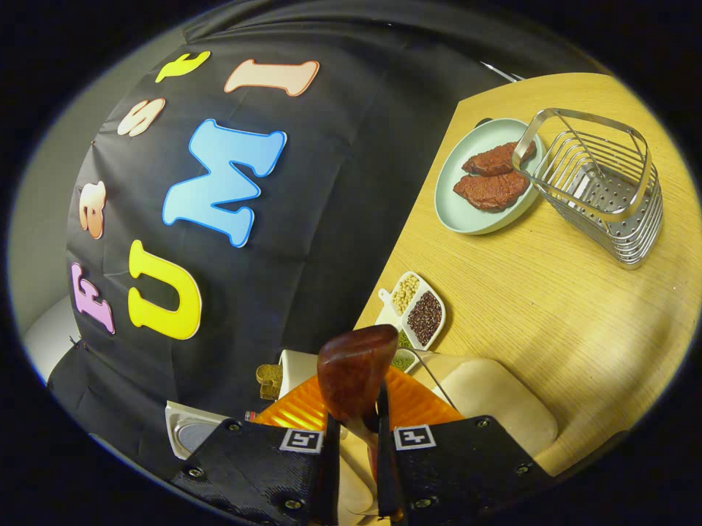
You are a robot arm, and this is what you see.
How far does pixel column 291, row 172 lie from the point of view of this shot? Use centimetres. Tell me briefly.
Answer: 50.8 centimetres from the camera.
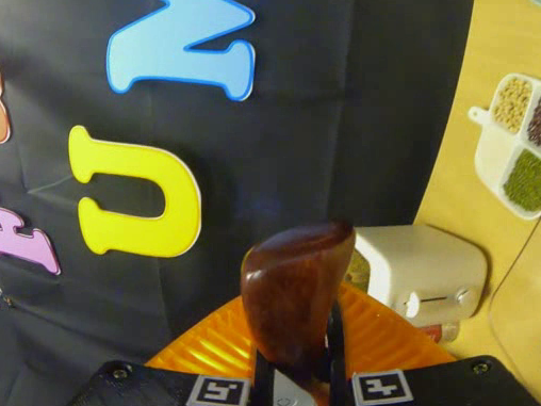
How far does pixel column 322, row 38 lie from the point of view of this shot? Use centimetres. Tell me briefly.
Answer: 49.4 centimetres from the camera.
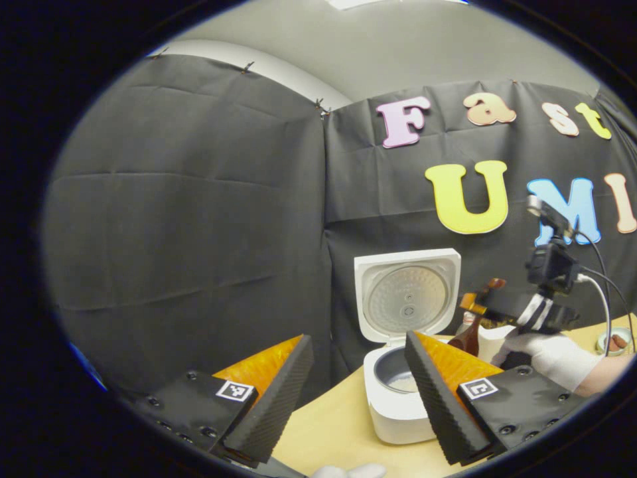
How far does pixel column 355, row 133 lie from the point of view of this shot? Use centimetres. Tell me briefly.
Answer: 105.9 centimetres from the camera.
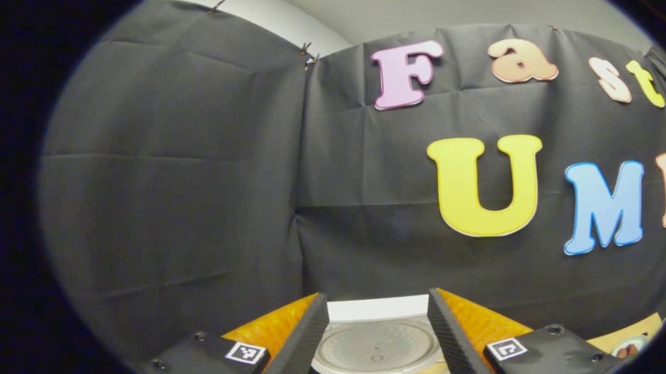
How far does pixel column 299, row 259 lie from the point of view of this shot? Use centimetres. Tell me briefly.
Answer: 90.4 centimetres from the camera.
